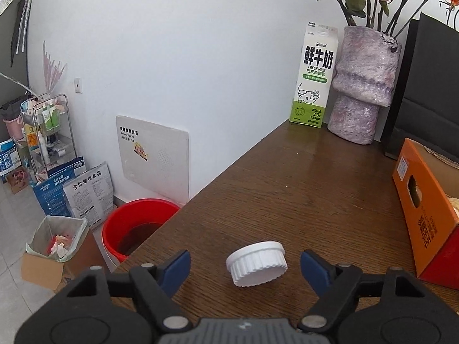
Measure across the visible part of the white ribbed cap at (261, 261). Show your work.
Real size ≈ 3.6 cm
Edges: (230, 272), (283, 255)
Size in the image = sqrt((283 - 230)^2 + (272 - 255)^2) = 56 px
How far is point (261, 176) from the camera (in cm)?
29.1
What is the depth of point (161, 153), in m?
0.876
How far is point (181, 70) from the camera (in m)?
0.663
